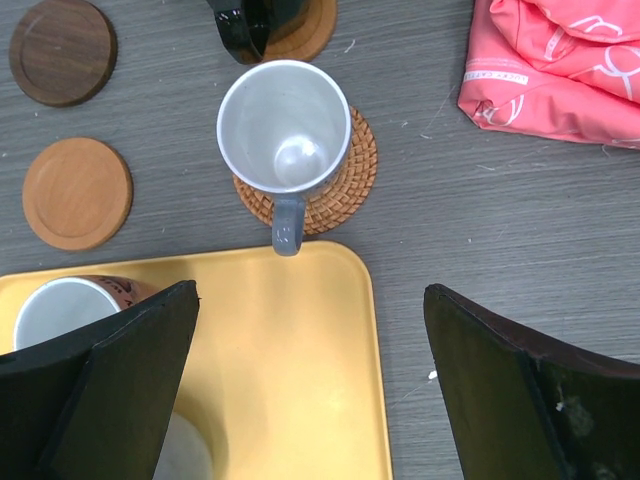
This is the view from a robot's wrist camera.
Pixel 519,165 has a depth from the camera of 0.28 metres.
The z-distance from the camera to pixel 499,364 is 0.09 metres.
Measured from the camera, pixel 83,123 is 0.31 metres away.
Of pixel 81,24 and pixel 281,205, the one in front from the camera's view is pixel 281,205.
